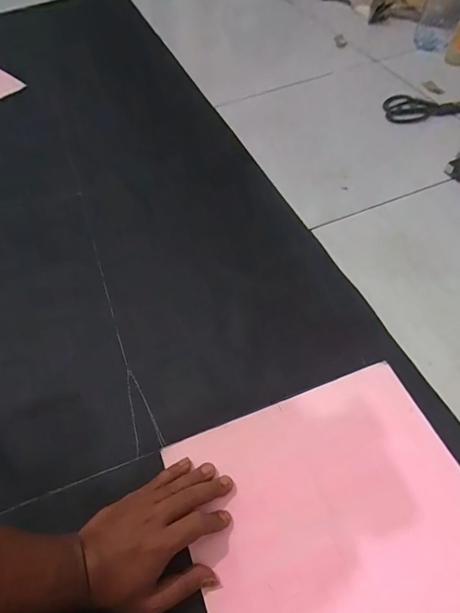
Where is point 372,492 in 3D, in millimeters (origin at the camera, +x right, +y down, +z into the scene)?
(147, 196, 397)

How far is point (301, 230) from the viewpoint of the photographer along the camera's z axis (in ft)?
1.918

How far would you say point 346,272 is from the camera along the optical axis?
0.558m

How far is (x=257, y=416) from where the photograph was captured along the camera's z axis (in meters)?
0.432

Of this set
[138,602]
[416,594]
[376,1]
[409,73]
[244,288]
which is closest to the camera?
[138,602]

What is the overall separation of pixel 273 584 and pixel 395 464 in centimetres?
17.5

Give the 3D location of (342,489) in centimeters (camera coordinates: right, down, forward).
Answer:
(11.7, 19.4, 40.0)

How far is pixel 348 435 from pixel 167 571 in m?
0.232

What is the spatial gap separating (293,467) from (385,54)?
3.032ft

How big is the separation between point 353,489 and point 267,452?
0.312 feet

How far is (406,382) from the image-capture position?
1.509 feet

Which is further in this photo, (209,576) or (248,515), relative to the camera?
(248,515)

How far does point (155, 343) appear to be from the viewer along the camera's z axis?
648 mm

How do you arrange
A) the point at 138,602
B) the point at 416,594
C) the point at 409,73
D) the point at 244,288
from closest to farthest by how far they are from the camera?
the point at 138,602
the point at 416,594
the point at 244,288
the point at 409,73

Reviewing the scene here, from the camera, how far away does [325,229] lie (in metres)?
0.591

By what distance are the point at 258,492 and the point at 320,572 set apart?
0.087 meters

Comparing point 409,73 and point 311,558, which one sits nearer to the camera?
point 311,558

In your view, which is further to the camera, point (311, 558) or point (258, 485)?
point (258, 485)

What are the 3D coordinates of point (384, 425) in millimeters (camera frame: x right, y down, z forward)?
(172, 135, 428)

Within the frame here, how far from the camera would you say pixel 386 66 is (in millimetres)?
848

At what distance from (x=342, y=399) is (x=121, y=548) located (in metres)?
0.277

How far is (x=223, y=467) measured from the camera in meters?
0.407

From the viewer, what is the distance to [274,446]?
42.1 cm
